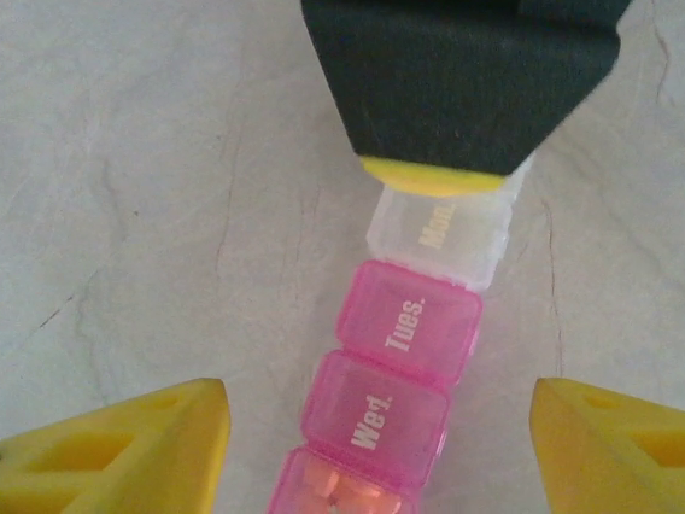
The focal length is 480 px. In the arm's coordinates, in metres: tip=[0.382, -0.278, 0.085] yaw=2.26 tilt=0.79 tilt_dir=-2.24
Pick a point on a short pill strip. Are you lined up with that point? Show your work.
Short pill strip: at (400, 351)
Where the gripper would land if it went straight down: (411, 397)
Offset right in the picture: about -0.003 m
Offset up in the picture: about 0.013 m
Picture right, in the arm's axes = (cos(yaw), sin(yaw)) = (cos(2.26), sin(2.26)) = (-0.636, 0.772)
Picture up, in the arm's axes = (-sin(yaw), cos(yaw)) = (-0.772, -0.636)
Move = offset right * picture right + offset up * picture up = -0.003 * (-0.636, 0.772) + 0.013 * (-0.772, -0.636) = (-0.008, -0.011) m
Goal = tip + move = (0.382, -0.278) + (-0.008, -0.011) = (0.374, -0.289) m
Length of the move = sqrt((-0.008)^2 + (-0.011)^2) = 0.014 m
Lined up (within 0.02 m)? 0.014 < 0.02, so yes
